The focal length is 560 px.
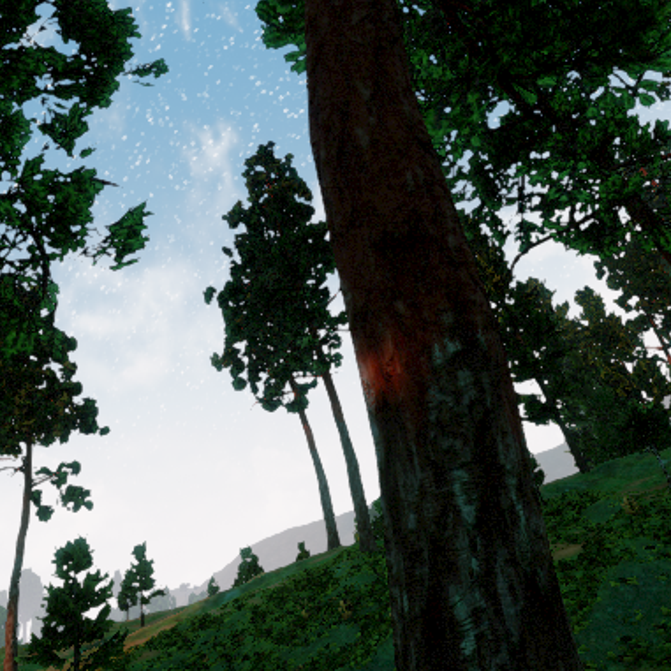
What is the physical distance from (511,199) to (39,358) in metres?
35.0

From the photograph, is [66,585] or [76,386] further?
[76,386]

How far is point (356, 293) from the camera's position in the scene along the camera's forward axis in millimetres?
1792

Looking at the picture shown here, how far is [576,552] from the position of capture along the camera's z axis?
79.0 ft

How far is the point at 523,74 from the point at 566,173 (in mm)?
1485

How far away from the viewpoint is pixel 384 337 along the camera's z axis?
1671 mm

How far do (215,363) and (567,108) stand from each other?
4172 centimetres

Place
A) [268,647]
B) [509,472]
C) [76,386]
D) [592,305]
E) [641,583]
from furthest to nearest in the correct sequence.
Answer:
[592,305], [76,386], [268,647], [641,583], [509,472]

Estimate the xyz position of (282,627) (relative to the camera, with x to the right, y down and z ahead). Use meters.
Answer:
(-2.27, 12.57, 27.29)

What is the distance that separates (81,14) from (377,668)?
1942cm

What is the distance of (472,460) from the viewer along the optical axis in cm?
149

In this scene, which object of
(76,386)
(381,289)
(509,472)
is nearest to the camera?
(509,472)

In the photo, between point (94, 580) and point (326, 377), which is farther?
point (326, 377)

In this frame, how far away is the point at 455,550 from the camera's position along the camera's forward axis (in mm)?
1428

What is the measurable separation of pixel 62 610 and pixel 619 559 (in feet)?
66.1

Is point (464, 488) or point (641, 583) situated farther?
point (641, 583)

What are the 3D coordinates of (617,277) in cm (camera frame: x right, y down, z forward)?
(3230, -703, 6323)

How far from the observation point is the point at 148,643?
3024 cm

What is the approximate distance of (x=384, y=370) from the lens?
65.5 inches

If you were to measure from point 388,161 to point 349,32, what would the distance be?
0.68 metres

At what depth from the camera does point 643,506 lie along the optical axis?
25862mm

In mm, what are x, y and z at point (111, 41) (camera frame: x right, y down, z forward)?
(-4419, -5855, 10504)

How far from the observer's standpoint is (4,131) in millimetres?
11658
